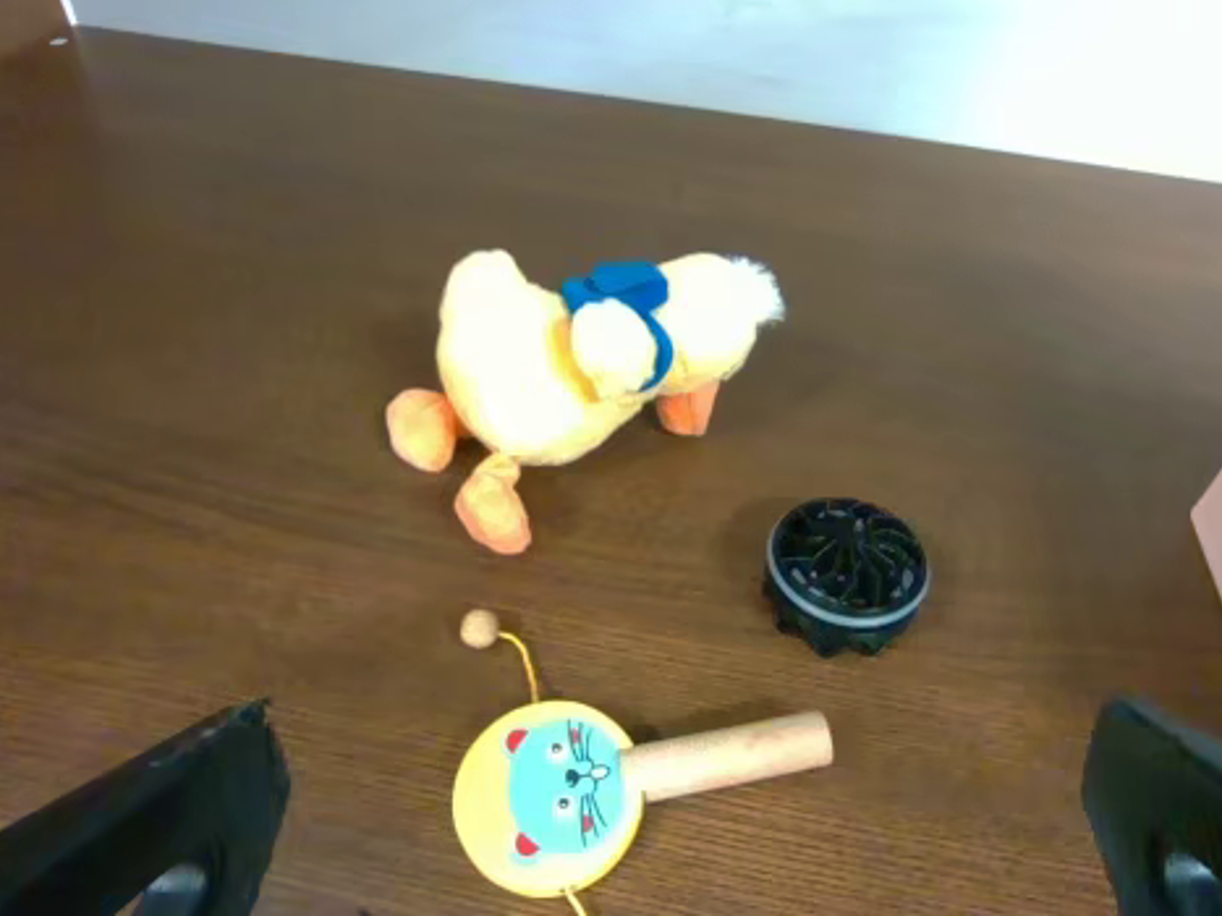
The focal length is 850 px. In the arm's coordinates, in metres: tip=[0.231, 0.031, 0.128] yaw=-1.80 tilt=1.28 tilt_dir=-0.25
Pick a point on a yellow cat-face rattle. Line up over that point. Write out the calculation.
Yellow cat-face rattle: pixel (558, 781)
Where the gripper would land: below the picture
Offset right in the picture ≈ -0.023 m
Offset up in the picture ≈ 0.056 m
Picture right, in the arm's axes = (cos(yaw), sin(yaw)) = (cos(-1.80), sin(-1.80)) = (-0.227, -0.974)
Picture up, in the arm's axes = (-sin(yaw), cos(yaw)) = (0.974, -0.227)
Move = offset right × picture right + offset up × picture up = -0.023 × (-0.227, -0.974) + 0.056 × (0.974, -0.227) = (0.060, 0.010) m
Target = tip + move = (0.231, 0.031) + (0.060, 0.010) = (0.291, 0.041) m
Length of the move = √(0.060² + 0.010²) = 0.061 m
Lined up to begin with (within 0.02 m)? 0.061 ≥ 0.02, so no
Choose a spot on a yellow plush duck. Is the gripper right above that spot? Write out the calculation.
Yellow plush duck: pixel (558, 362)
Where the gripper would land: below the picture
Offset right in the picture ≈ -0.037 m
Offset up in the picture ≈ 0.177 m
Picture right, in the arm's axes = (cos(yaw), sin(yaw)) = (cos(-1.80), sin(-1.80)) = (-0.227, -0.974)
Picture up, in the arm's axes = (-sin(yaw), cos(yaw)) = (0.974, -0.227)
Move = offset right × picture right + offset up × picture up = -0.037 × (-0.227, -0.974) + 0.177 × (0.974, -0.227) = (0.181, -0.004) m
Target = tip + move = (0.231, 0.031) + (0.181, -0.004) = (0.412, 0.027) m
Length of the move = √(0.181² + (-0.004)²) = 0.181 m
Lined up (within 0.02 m)? 0.181 ≥ 0.02, so no
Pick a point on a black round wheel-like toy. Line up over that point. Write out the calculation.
Black round wheel-like toy: pixel (849, 574)
Where the gripper would land: below the picture
Offset right in the picture ≈ 0.060 m
Offset up in the picture ≈ 0.123 m
Picture right, in the arm's axes = (cos(yaw), sin(yaw)) = (cos(-1.80), sin(-1.80)) = (-0.227, -0.974)
Picture up, in the arm's axes = (-sin(yaw), cos(yaw)) = (0.974, -0.227)
Move = offset right × picture right + offset up × picture up = 0.060 × (-0.227, -0.974) + 0.123 × (0.974, -0.227) = (0.106, -0.086) m
Target = tip + move = (0.231, 0.031) + (0.106, -0.086) = (0.337, -0.055) m
Length of the move = √(0.106² + (-0.086)²) = 0.136 m
Lined up to begin with (within 0.02 m)? 0.136 ≥ 0.02, so no
